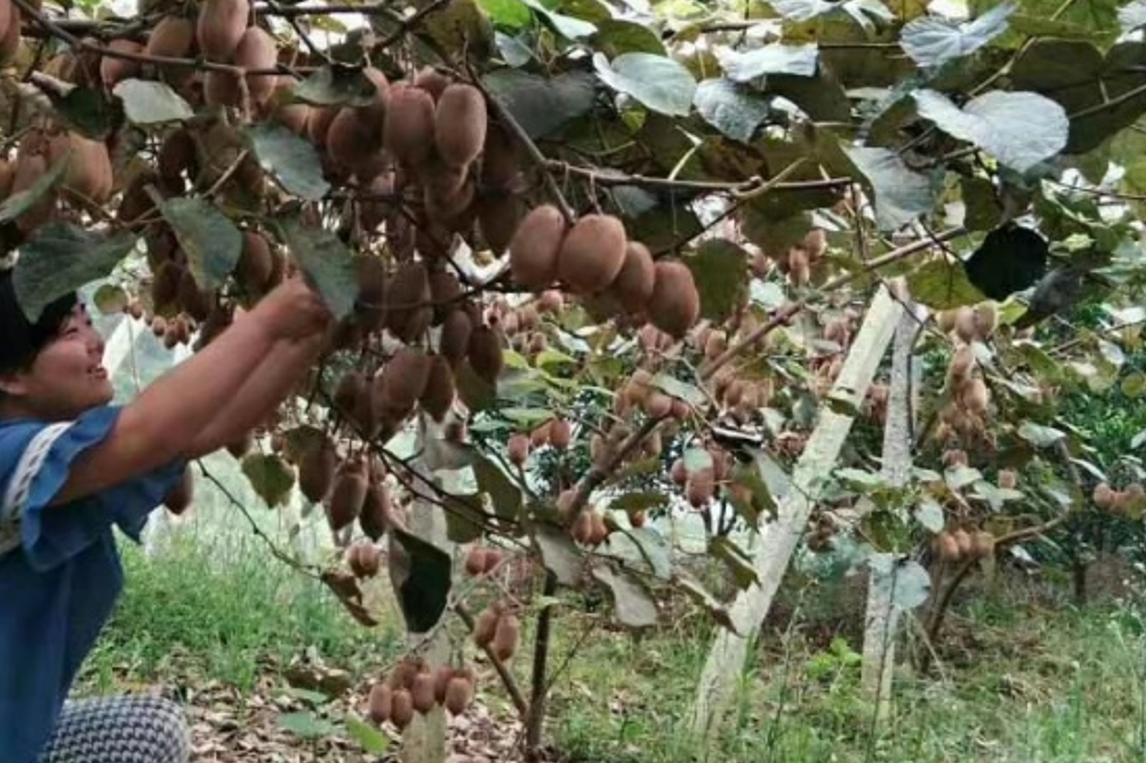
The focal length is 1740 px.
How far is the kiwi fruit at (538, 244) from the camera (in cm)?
114.6
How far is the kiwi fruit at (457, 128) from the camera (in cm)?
112.8
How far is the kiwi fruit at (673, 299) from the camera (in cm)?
123.1
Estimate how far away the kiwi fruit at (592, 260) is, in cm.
113.7
